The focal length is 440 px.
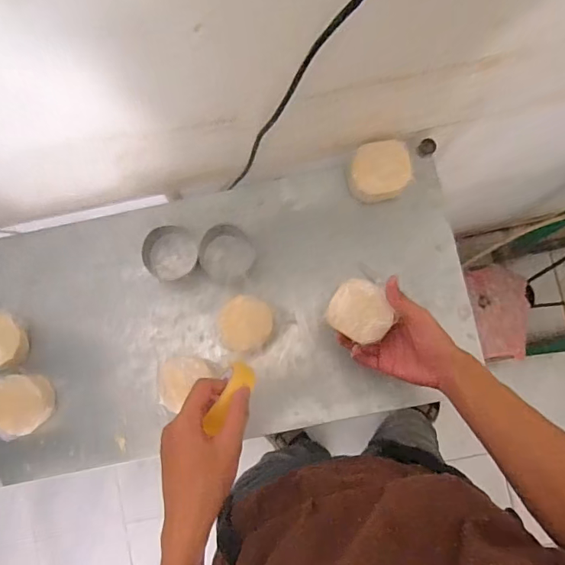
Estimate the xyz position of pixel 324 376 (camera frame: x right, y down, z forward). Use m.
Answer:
(0.063, 0.144, 0.662)

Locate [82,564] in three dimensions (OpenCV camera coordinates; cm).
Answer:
(-66.5, 93.8, 131.6)

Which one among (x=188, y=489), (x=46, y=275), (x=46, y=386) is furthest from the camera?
(x=46, y=275)

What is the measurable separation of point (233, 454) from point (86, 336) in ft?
1.299

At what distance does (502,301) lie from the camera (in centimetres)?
124.1

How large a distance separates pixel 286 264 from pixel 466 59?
36.0 centimetres

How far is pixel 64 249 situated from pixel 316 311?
419 mm

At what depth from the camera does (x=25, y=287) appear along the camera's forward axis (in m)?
0.688

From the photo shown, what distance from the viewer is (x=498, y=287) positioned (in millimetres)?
1253

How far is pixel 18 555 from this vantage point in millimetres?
1291

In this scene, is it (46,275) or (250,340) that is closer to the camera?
(250,340)

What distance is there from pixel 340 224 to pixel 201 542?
1.665 ft

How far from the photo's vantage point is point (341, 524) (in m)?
0.357

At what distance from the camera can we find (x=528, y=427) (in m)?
0.449

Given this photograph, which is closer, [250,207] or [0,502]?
[250,207]

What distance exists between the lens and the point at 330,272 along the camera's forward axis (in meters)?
0.707

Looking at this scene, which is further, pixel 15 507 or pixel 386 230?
pixel 15 507

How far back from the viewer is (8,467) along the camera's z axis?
23.61 inches

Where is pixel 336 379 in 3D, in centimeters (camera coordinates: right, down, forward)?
(7.9, 14.6, 66.1)

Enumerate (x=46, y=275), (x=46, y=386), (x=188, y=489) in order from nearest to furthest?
(x=188, y=489) → (x=46, y=386) → (x=46, y=275)

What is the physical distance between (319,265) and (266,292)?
0.306 ft

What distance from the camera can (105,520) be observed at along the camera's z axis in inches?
54.69

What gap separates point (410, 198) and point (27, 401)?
0.649 metres
